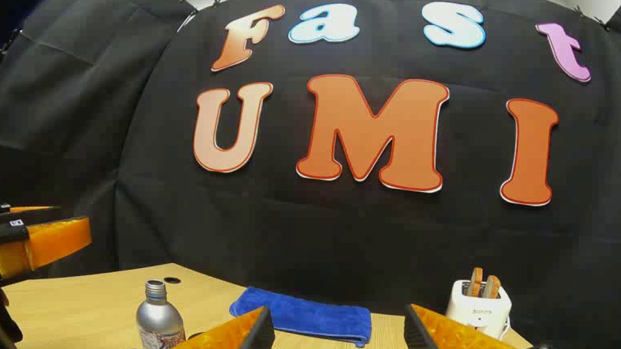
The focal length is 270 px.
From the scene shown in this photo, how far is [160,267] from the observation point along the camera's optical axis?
73.6 cm

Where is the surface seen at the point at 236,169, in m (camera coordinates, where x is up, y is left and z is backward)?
(0.019, 0.218, -0.743)

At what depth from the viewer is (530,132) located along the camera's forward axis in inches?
17.62

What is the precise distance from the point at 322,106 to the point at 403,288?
575 millimetres

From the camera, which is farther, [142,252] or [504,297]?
[142,252]

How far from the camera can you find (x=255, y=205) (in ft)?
2.32

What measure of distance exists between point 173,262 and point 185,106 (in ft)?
2.12

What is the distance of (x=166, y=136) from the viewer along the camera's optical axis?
85.6 centimetres

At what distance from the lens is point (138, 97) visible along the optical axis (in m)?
0.91

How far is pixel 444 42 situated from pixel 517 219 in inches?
22.54

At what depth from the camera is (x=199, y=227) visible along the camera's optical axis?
77.3 centimetres

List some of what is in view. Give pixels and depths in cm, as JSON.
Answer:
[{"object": "folded blue cloth", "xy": [304, 317], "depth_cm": 51.4}, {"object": "small dark disc", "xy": [170, 280], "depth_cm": 64.3}, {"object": "bottle", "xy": [159, 321], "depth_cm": 20.5}]

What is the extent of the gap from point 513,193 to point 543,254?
20.9cm

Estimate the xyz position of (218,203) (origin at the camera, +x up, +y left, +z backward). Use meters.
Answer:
(-0.096, 0.285, -0.753)

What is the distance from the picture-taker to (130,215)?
33.31 inches

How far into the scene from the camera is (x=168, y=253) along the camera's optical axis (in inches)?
32.22

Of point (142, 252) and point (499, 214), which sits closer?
point (499, 214)

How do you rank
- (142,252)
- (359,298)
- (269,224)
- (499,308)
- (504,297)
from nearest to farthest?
(499,308) < (504,297) < (359,298) < (269,224) < (142,252)
